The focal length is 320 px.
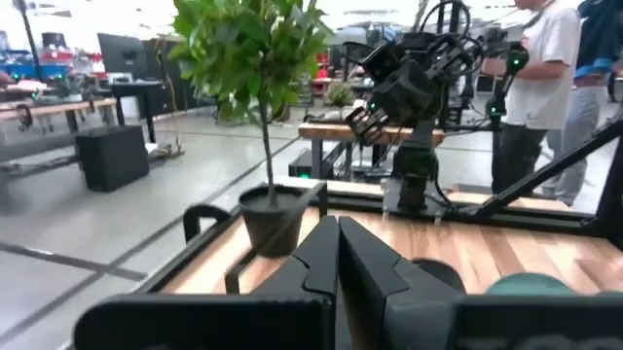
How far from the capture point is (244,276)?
511 millimetres

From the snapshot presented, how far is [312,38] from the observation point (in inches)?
17.53

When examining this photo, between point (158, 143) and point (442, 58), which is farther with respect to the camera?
point (158, 143)

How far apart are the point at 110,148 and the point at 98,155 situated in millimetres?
122

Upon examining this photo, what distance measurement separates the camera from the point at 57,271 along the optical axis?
1952mm

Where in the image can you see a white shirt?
[542, 95]

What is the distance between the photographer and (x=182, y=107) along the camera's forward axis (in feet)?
17.82

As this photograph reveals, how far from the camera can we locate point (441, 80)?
0.46 m

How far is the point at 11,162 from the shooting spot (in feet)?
9.50

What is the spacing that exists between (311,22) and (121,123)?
3.98m

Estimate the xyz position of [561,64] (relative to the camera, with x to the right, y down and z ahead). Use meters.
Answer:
(1.183, -0.542, 1.492)

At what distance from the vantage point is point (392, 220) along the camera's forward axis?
693 millimetres

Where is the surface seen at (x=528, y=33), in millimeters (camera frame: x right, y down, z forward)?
(1075, -725, 1565)

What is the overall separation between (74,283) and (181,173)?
202.5 centimetres

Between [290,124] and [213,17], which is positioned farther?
[290,124]

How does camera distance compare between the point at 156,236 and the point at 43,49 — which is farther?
the point at 43,49

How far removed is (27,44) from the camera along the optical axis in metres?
3.44

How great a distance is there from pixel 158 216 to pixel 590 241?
280.7cm
